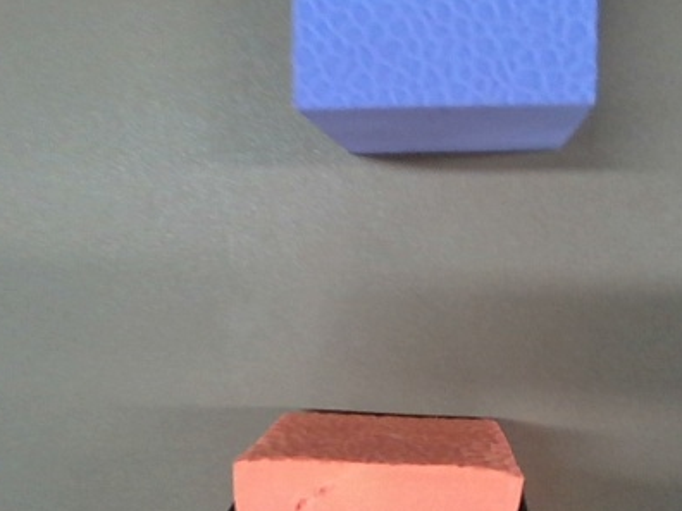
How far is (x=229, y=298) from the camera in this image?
20.2 centimetres

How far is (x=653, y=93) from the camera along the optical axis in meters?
0.179

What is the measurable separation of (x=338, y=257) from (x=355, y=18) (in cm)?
7.8

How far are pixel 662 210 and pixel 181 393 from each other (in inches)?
5.90

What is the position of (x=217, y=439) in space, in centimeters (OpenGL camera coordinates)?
(-3.7, -5.6, -20.3)

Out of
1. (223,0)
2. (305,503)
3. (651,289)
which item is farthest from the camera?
(223,0)

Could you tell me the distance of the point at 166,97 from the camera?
0.673ft

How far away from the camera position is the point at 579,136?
182 millimetres

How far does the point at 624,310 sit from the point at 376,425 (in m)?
0.077

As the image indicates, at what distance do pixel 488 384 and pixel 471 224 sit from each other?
0.046 m

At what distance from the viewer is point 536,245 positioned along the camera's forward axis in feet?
0.607

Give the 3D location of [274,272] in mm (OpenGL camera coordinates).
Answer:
(-19, -5, -199)

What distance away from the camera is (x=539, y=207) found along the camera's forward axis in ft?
0.606

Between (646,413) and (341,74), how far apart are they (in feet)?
0.414

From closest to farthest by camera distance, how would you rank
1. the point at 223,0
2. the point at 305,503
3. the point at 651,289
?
the point at 305,503 → the point at 651,289 → the point at 223,0

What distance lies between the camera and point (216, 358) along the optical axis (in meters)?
0.203

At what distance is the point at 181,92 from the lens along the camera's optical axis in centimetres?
20.4

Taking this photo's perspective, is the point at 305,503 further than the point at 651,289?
No

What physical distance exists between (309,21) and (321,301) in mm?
86

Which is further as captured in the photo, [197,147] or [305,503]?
[197,147]

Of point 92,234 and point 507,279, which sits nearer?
point 507,279

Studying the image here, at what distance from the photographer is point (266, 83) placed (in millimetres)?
199

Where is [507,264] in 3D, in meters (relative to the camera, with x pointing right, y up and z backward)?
(0.047, -0.002, -0.186)
